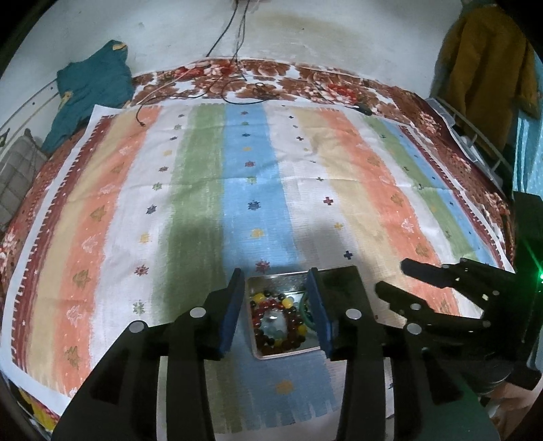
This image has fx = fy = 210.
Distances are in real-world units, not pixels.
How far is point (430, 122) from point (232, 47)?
108.2 cm.
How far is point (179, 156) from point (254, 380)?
44.7 cm.
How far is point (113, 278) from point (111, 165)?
30.5 cm.
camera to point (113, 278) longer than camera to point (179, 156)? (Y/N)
N.
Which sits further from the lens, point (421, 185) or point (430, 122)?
Point (430, 122).
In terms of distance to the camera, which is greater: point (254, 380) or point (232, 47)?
Point (232, 47).
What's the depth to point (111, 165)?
37.9 cm.
